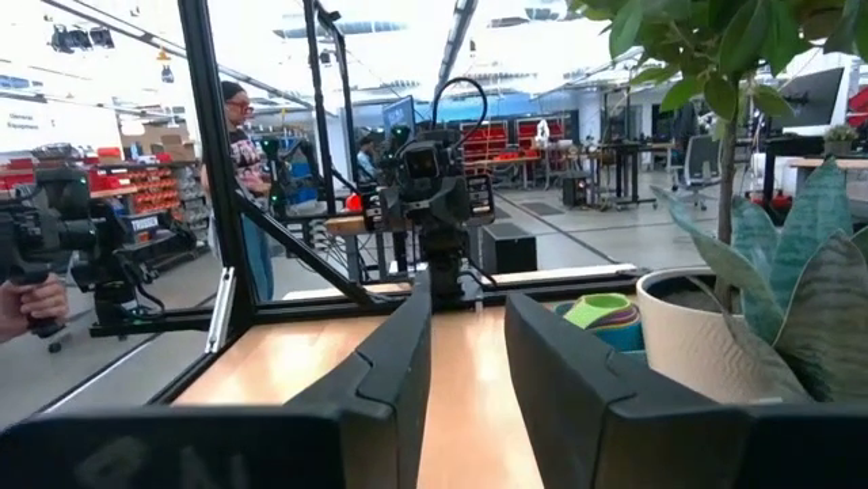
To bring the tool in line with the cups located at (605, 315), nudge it right.
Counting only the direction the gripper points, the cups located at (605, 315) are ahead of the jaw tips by 33.0 cm.
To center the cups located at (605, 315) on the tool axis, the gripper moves 18.0 cm to the right and 18.8 cm down.
